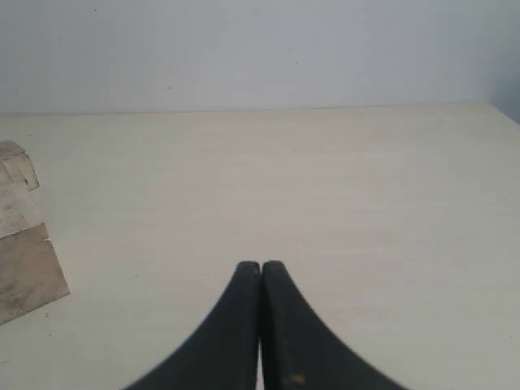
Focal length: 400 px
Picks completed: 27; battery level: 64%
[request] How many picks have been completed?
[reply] 27 picks
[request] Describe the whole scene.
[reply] A pale, mostly bare surface fills most of the view, with a plain light wall behind it. A brown, blocky object is partly in view at the left edge. The dark tips of a gripper point in from the bottom.
[request] Please estimate the fingertips' distance from the point located at (20, 244).
[reply] 25.3 centimetres
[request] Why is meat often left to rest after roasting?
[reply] So it keeps more of its juices.
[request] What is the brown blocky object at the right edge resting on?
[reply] It's at the left edge, on the pale surface.
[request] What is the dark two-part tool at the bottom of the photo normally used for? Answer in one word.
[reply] Gripping
